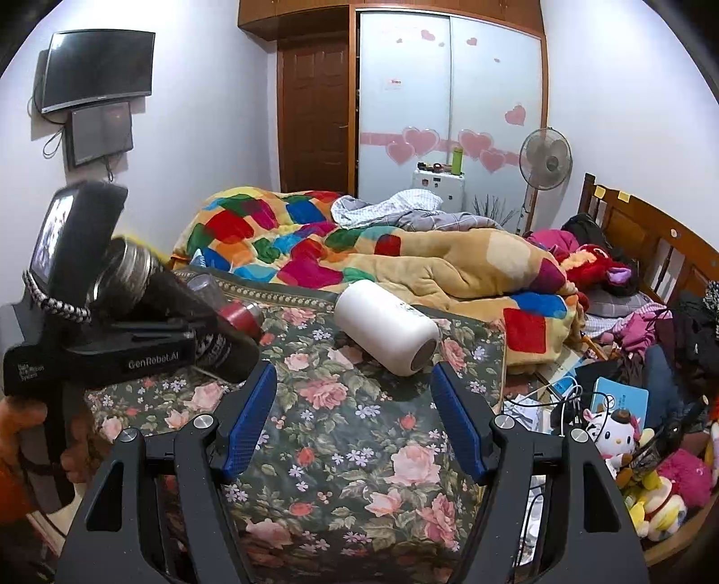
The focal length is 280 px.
Tell me which of the surface at (561,170) and the surface at (468,150) is more distant from the lens.
The surface at (468,150) is deeper.
what is distance of the surface at (405,270) to the camera
(Unit: millimetres) A rough figure will do.
730 mm or so.
Which object, the surface at (393,382) or the surface at (201,136), has more distance to the camera?
I think the surface at (201,136).
Of the two, the surface at (568,259) and the surface at (416,415), which one is farther back?
The surface at (568,259) is further away.
What's the straight distance from the surface at (561,170) over to the surface at (568,259) in millimetres? A rough figure will do.
Somewhere around 988 mm.
